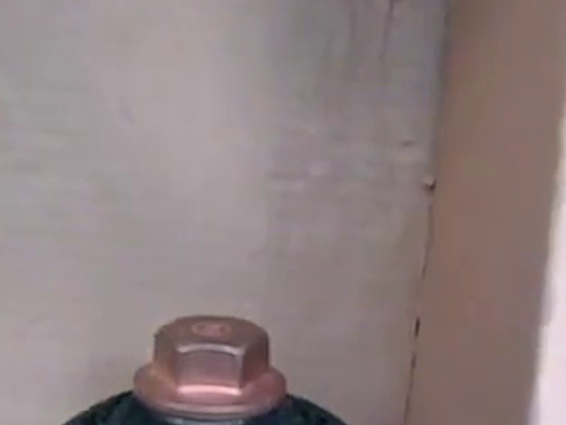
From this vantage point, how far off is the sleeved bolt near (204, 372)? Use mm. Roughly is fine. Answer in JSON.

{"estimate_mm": 113}

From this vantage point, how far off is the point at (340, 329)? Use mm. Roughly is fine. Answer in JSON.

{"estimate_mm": 154}

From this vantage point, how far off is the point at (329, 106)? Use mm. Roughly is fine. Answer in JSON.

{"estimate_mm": 154}

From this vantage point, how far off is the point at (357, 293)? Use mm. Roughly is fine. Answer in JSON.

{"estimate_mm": 154}

